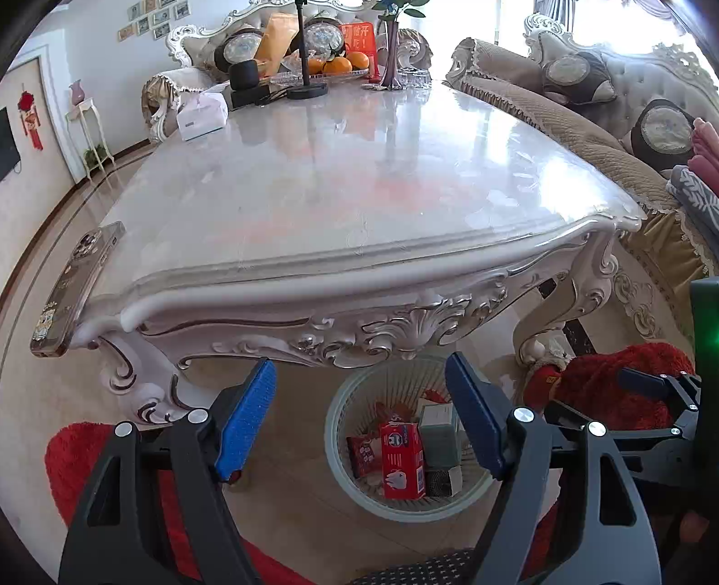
<question>Compute the depth of the tissue box at pixel (201, 116) in camera coordinates.
(a) 381 mm
(b) 917 mm
(c) 1422 mm
(d) 591 mm</question>
<answer>a</answer>
<question>Compute the depth of the ornate white table at pixel (360, 278) in camera coordinates.
(a) 84 mm
(b) 375 mm
(c) 40 mm
(d) 178 mm</question>
<answer>d</answer>
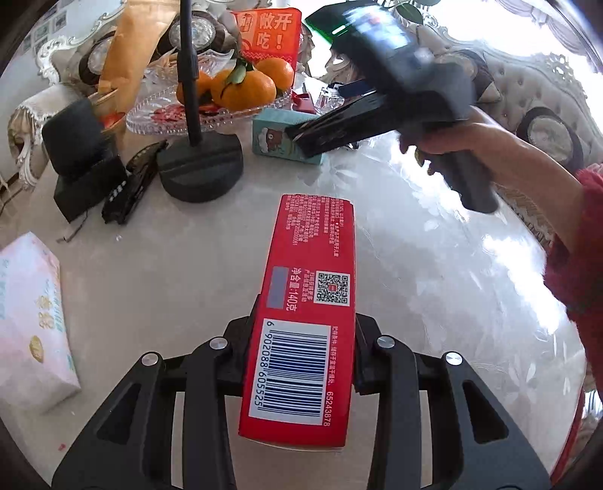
<question>Compute the depth of the red box at pixel (305, 332) in camera coordinates.
(a) 75 mm
(b) 148 mm
(c) 208 mm
(d) 106 mm</question>
<answer>a</answer>
<question>Compute the depth of point (279, 275) in camera coordinates.
(a) 88 mm
(b) 147 mm</question>
<answer>a</answer>
